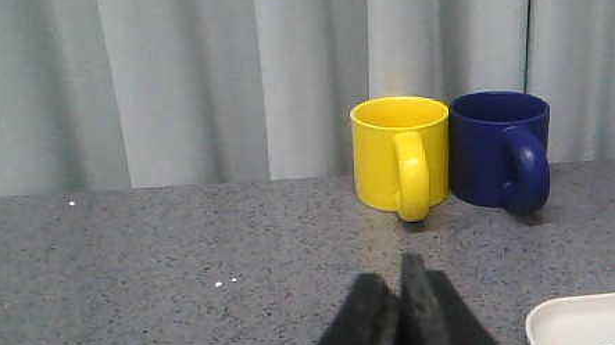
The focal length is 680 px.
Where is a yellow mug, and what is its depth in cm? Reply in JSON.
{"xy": [400, 132], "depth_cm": 56.9}
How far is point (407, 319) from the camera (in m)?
0.110
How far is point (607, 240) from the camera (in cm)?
54.2
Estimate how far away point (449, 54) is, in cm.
66.0
